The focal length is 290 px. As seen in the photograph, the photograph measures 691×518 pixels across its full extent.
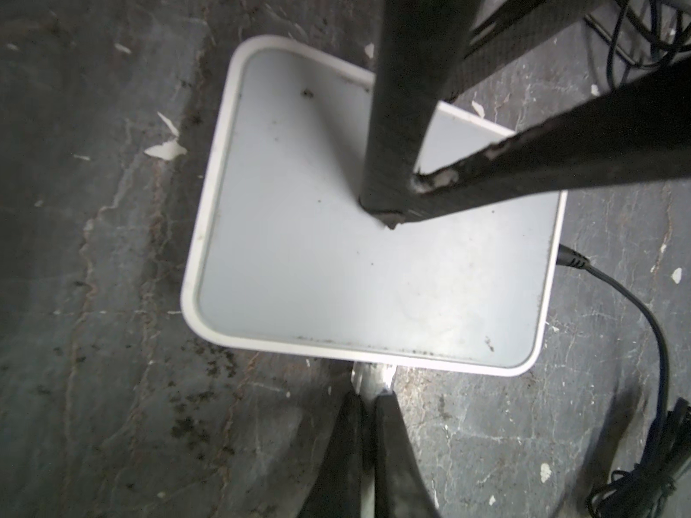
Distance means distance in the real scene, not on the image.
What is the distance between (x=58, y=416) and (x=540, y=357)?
16.1 cm

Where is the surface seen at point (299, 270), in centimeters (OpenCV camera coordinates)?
(-1.2, 0.2, 7.7)

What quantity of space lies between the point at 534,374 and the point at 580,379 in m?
0.026

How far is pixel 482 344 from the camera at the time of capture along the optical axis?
91 mm

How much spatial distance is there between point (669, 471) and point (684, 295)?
79 mm

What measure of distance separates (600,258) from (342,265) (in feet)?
0.404

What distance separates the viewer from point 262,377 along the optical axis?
0.311ft

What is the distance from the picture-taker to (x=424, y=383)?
0.107m

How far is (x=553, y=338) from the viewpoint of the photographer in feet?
0.388

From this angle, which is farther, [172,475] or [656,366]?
[656,366]

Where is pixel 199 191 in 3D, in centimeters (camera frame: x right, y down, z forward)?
(-4.2, -1.9, 8.8)

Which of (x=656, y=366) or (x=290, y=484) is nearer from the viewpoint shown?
(x=290, y=484)

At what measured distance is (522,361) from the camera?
0.308 ft

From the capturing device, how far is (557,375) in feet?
0.393

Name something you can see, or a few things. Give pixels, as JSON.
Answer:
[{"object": "clear plug", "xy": [373, 376]}]

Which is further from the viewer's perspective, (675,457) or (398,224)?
(675,457)

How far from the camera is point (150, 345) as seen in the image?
8.8 cm

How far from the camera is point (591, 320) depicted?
0.122m
